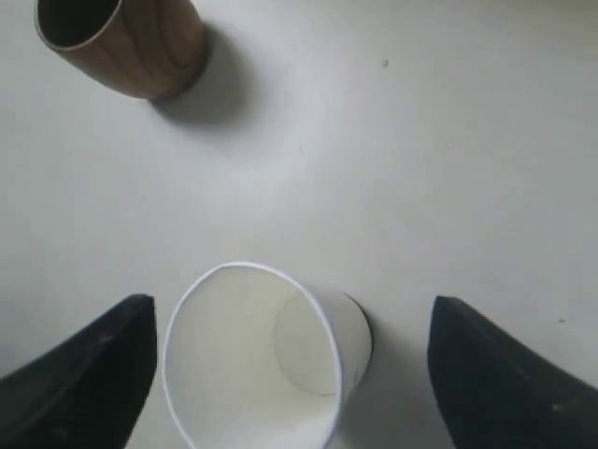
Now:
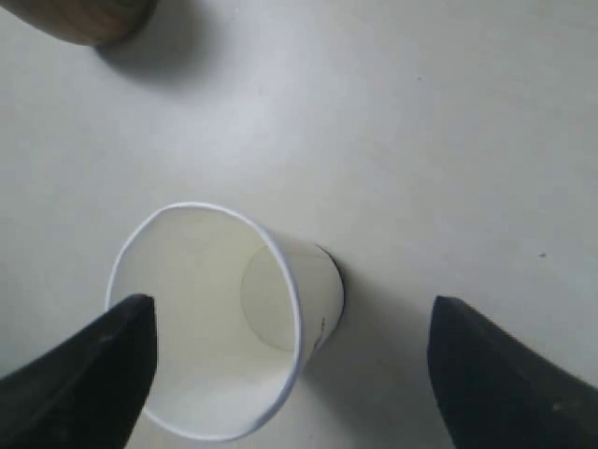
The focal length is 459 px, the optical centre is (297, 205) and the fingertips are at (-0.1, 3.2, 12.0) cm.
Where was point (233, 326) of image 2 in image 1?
[268, 372]
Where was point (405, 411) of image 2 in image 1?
out of view
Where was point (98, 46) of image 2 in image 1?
[154, 100]
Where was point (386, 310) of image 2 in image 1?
[411, 362]
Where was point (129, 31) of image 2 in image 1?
[183, 88]
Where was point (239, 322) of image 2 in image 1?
[274, 367]
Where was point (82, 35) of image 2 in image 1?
[139, 90]
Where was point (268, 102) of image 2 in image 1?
[307, 157]
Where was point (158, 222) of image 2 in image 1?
[212, 280]
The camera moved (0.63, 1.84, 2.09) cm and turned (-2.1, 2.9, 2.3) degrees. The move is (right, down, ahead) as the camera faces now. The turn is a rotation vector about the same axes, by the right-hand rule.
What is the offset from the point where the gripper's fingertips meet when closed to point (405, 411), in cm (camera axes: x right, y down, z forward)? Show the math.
Same point in image 1: out of view, so can't triangulate
Depth ≈ 20.1 cm
Right of the camera = (x - centre x) * depth / focal length = (405 - 297) * 20.1 / 459 = 4.7 cm
Down from the camera = (y - centre y) * depth / focal length = (411 - 205) * 20.1 / 459 = 9.0 cm
From the fingertips = (right, down, depth) - fingertips = (4.7, 9.0, 20.1) - (-0.1, 3.2, 12.0) = (4.8, 5.8, 8.1) cm
Would the fingertips close on that exact spot? no
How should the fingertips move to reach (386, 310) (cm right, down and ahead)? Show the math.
Same point in image 1: (411, 362)
Lens distortion: small
Without the rotation = (411, 362) rotated by (2.1, -2.9, -2.3) degrees = (391, 338)
Disparity in y = 338 - 310 = 28 px
Pixels from centre = 338 - 205 = 133 px
Depth = (focal length * move down - pixels from centre * move ahead) / disparity = (459 * 1.84 - 133 * 2.09) / 28 = (844.56 - 277.97) / 28 = 566.59 / 28 = 20.2 cm
Right of the camera = (x - centre x) * depth / focal length = (386 - 297) * 20.2 / 459 = 3.9 cm
Down from the camera = (y - centre y) * depth / focal length = (310 - 205) * 20.2 / 459 = 4.6 cm
From the fingertips = (right, down, depth) - fingertips = (3.9, 4.6, 20.2) - (-0.1, 3.2, 12.0) = (4.0, 1.4, 8.2) cm
Would the fingertips close on that exact spot? no
